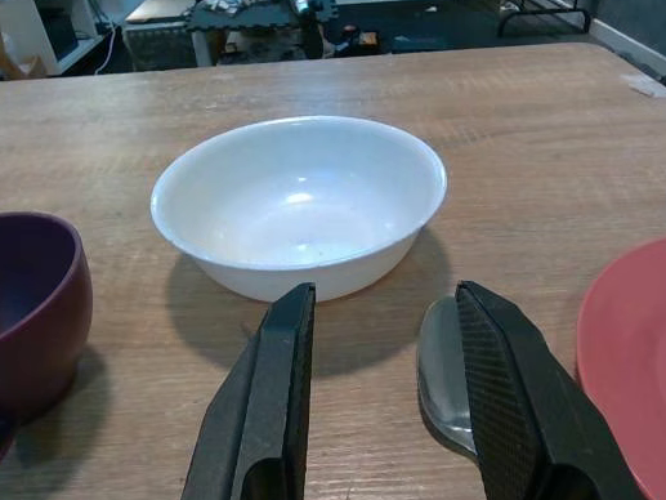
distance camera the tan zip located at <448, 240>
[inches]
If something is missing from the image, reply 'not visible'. not visible
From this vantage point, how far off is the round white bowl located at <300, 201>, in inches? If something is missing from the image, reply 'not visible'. Approx. 13.2 inches.
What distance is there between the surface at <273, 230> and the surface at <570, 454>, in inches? Approx. 10.3 inches.
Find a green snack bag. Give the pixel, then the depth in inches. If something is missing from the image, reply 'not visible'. not visible
